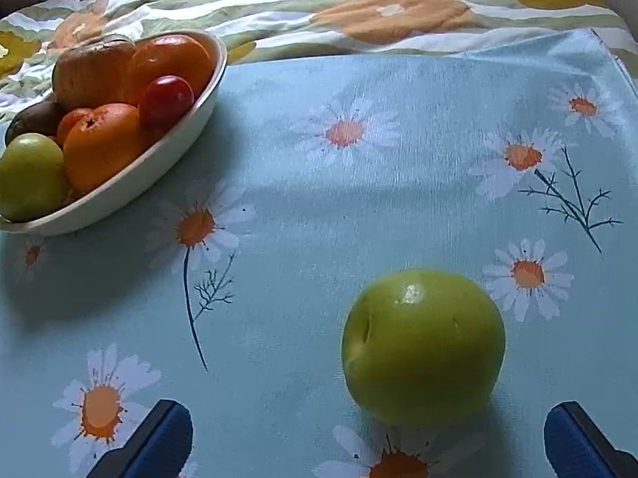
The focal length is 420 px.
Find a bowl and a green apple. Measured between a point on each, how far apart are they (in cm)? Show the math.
Bowl: pixel (144, 172), depth ≈ 19.4 cm
Green apple: pixel (423, 343), depth ≈ 11.5 cm
Difference across the image ≈ 15.2 cm
Depth difference = 19.4 − 11.5 = 7.9 cm
Distance = √(difference across the image² + depth difference²) = √(15.2² + 7.9²) = 17.1 cm
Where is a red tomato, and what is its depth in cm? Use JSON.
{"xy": [166, 101], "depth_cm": 18.9}
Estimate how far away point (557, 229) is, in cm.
18.5
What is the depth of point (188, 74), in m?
0.21
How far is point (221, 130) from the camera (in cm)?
24.2
